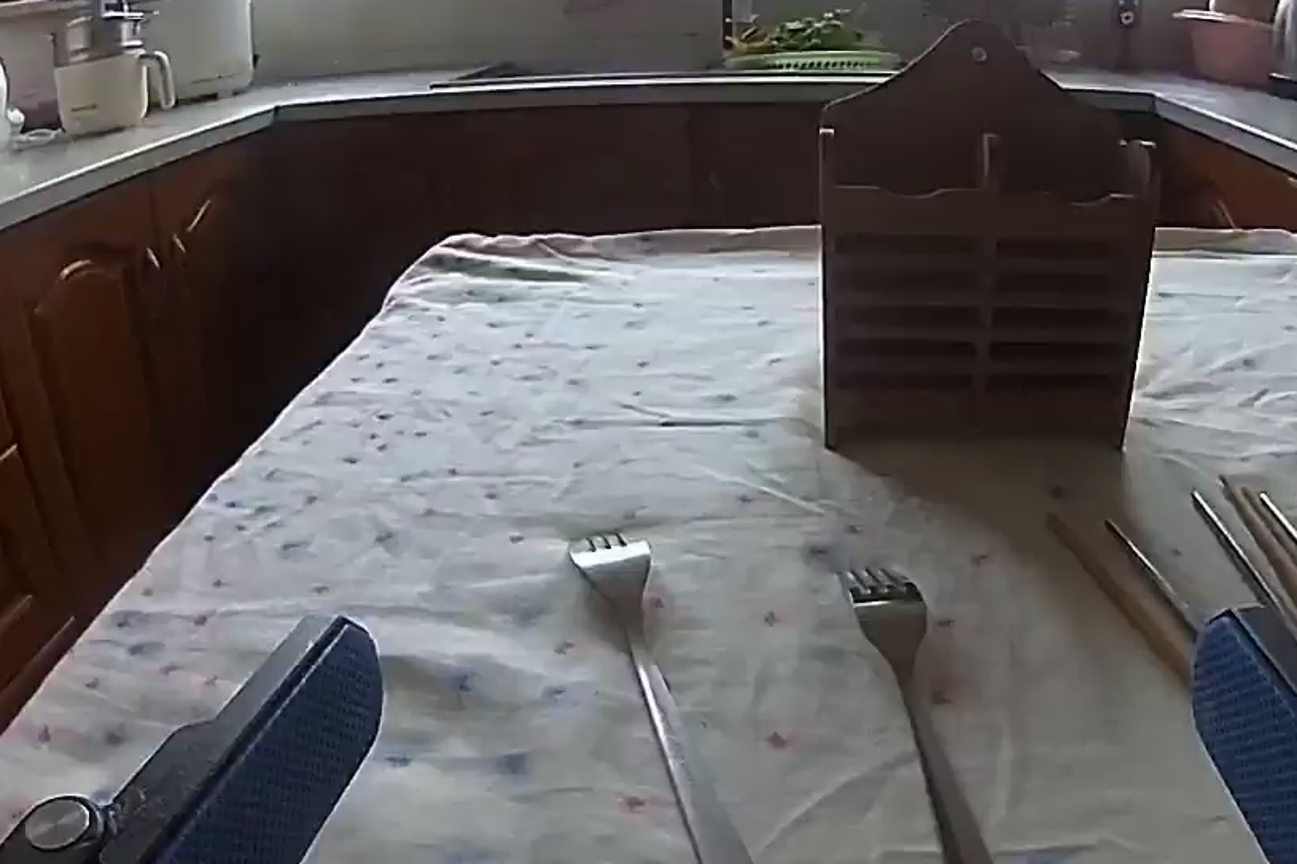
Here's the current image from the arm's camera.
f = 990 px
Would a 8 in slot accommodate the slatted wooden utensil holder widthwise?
yes
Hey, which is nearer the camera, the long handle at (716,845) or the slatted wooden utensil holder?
the long handle
